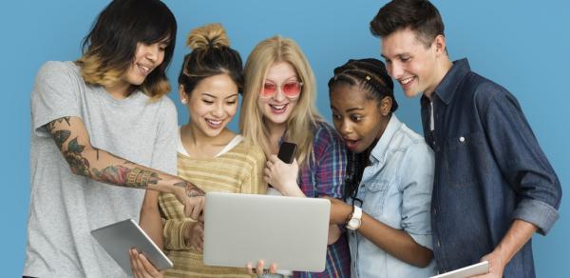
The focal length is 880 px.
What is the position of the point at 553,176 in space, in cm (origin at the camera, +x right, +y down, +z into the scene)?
(89, 12, 292)

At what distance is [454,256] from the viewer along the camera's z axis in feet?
10.3

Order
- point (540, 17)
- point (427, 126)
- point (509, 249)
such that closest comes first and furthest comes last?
point (509, 249) → point (427, 126) → point (540, 17)

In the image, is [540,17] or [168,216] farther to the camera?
[540,17]

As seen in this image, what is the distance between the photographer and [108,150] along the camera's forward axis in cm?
322

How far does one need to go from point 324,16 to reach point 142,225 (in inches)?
64.8

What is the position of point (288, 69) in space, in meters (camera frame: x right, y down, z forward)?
(0.01, -0.28, 3.58)

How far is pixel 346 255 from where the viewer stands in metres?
3.55

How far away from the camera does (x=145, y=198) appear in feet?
11.1

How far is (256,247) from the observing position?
297cm

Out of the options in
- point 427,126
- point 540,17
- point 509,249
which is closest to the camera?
point 509,249

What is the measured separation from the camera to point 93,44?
3232 millimetres

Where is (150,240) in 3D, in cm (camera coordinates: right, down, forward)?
(-44, 33, 292)

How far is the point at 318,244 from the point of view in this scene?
117 inches

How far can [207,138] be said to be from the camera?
11.6 ft

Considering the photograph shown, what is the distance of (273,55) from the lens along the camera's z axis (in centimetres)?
357

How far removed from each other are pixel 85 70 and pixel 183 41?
4.41 ft

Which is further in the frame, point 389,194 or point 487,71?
point 487,71

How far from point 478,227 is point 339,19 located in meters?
1.71

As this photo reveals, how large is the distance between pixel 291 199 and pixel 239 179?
24.3 inches

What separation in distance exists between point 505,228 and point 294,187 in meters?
0.80

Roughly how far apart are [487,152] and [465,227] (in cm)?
29

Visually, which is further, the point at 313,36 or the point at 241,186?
the point at 313,36
